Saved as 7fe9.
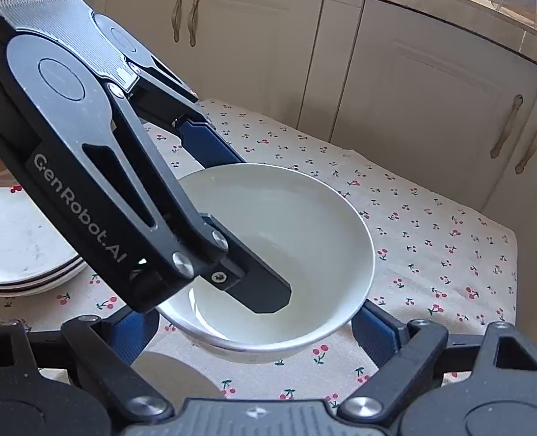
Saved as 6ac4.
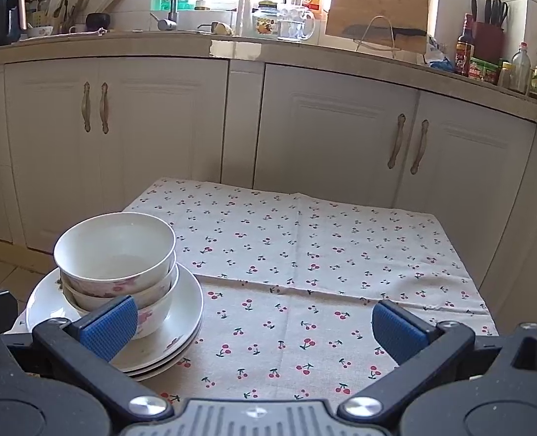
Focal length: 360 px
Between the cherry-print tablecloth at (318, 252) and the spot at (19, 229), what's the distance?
44.7 in
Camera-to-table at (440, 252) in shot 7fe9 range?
15.3 in
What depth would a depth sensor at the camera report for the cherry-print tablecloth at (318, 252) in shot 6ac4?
20.4 in
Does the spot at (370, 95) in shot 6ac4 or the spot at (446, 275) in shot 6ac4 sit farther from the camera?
the spot at (370, 95) in shot 6ac4
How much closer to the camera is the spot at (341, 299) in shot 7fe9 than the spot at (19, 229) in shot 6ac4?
37.8 in
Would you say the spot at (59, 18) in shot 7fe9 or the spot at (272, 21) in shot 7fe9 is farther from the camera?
the spot at (272, 21) in shot 7fe9
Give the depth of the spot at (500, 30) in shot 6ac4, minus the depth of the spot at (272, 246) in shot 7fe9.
31.5 in
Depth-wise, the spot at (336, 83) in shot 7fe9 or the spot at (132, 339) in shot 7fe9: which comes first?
the spot at (132, 339) in shot 7fe9
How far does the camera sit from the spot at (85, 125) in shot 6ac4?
35.9 in
